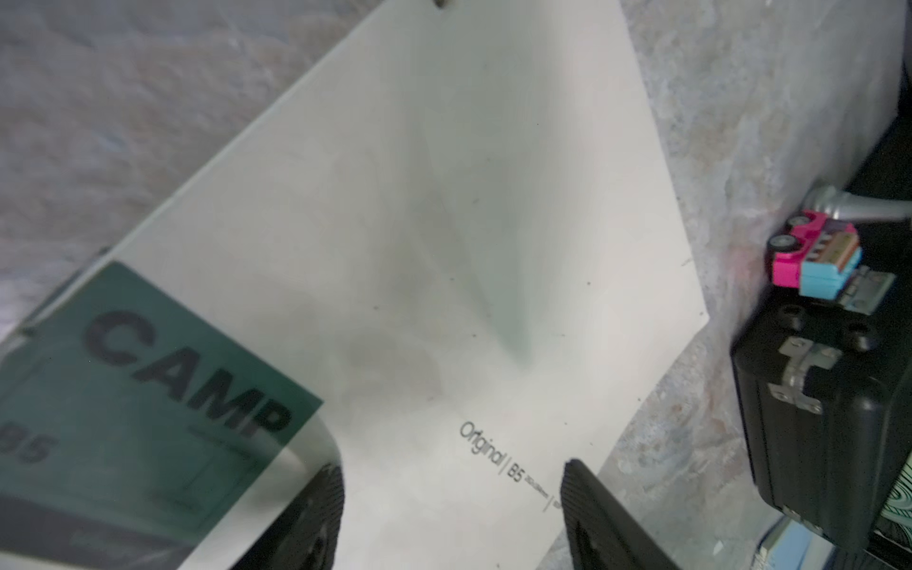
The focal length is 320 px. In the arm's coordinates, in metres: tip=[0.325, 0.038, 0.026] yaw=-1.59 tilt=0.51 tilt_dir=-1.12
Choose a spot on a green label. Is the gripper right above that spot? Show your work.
Green label: at (147, 418)
Going straight down, the gripper lands at: (426, 430)
Offset right in the image ≈ -0.071 m
Offset up in the image ≈ 0.027 m
Image right, in the arm's axes = (cos(yaw), sin(yaw)) = (cos(-1.59), sin(-1.59)) = (-0.019, -1.000)
Image up, in the arm's axes = (-sin(yaw), cos(yaw)) = (1.000, -0.019)
Move = offset right * image right + offset up * image up = -0.071 * (-0.019, -1.000) + 0.027 * (1.000, -0.019) = (0.028, 0.070) m
Goal = tip + move = (0.325, 0.038) + (0.028, 0.070) = (0.353, 0.108) m
Length of the move = sqrt(0.028^2 + 0.070^2) = 0.075 m
Lined up (within 0.02 m)? 0.075 >= 0.02, so no
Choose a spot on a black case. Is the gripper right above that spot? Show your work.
Black case: at (828, 460)
Going straight down, the gripper lands at: (426, 430)
Offset right in the image ≈ 0.249 m
Offset up in the image ≈ -0.072 m
Image right, in the arm's axes = (cos(yaw), sin(yaw)) = (cos(-1.59), sin(-1.59)) = (-0.019, -1.000)
Image up, in the arm's axes = (-sin(yaw), cos(yaw)) = (1.000, -0.019)
Move = offset right * image right + offset up * image up = 0.249 * (-0.019, -1.000) + (-0.072) * (1.000, -0.019) = (-0.077, -0.248) m
Goal = tip + move = (0.325, 0.038) + (-0.077, -0.248) = (0.248, -0.210) m
Length of the move = sqrt((-0.077)^2 + (-0.248)^2) = 0.260 m
Lined up (within 0.02 m)? 0.260 >= 0.02, so no
